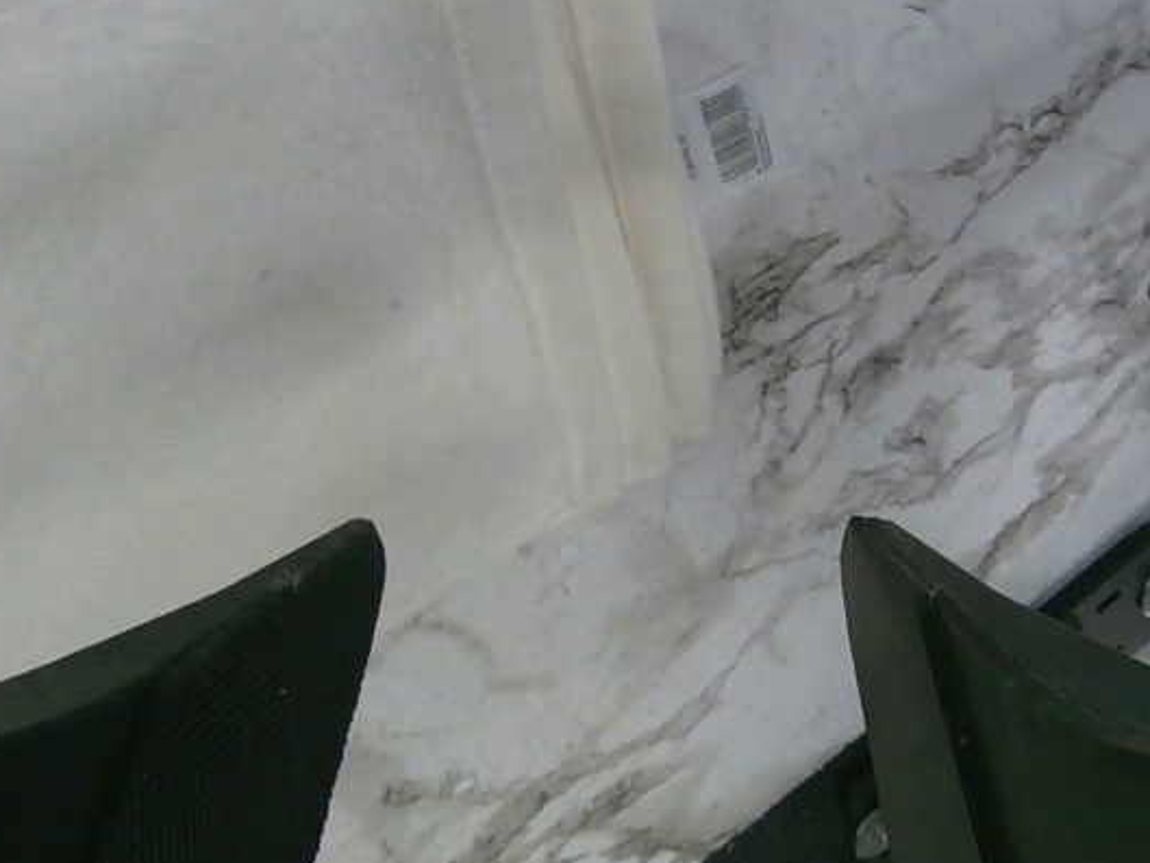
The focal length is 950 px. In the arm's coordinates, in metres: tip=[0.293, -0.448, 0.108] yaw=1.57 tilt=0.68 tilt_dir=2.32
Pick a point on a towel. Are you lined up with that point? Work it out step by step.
Towel: at (216, 255)
Spot straight below the gripper: (418, 357)
Gap right in the image ≈ -0.039 m
Gap up in the image ≈ 0.030 m
Image right, in the arm's axes = (cos(yaw), sin(yaw)) = (cos(1.57), sin(1.57)) = (0.001, 1.000)
Image up, in the arm's axes = (-sin(yaw), cos(yaw)) = (-1.000, 0.001)
Move = gap right × image right + gap up × image up = -0.039 × (0.001, 1.000) + 0.030 × (-1.000, 0.001) = (-0.030, -0.039) m
Target = tip + move = (0.293, -0.448) + (-0.030, -0.039) = (0.263, -0.487) m
Distance to move = √((-0.030)² + (-0.039)²) = 0.049 m
Lined up (within 0.02 m)? 0.049 ≥ 0.02, so no
